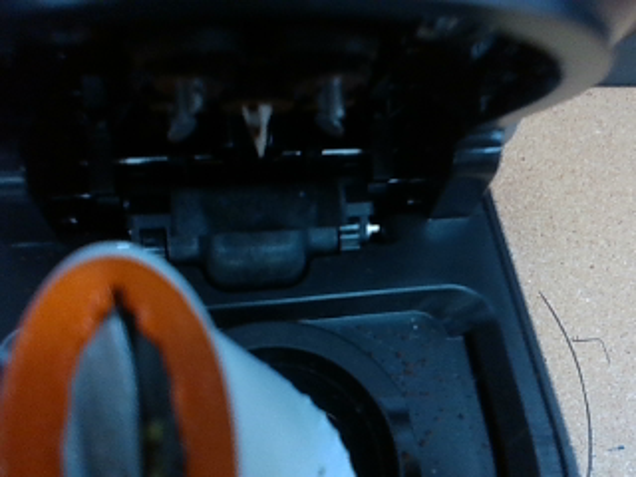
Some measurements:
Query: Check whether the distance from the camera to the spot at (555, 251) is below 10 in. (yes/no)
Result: No
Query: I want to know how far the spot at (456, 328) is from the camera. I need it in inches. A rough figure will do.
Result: 6 in
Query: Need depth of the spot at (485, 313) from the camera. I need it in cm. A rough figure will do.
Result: 14 cm
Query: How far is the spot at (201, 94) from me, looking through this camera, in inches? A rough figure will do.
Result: 3 in
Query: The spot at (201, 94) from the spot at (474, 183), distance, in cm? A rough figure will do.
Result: 7 cm
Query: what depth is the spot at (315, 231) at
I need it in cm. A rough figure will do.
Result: 13 cm
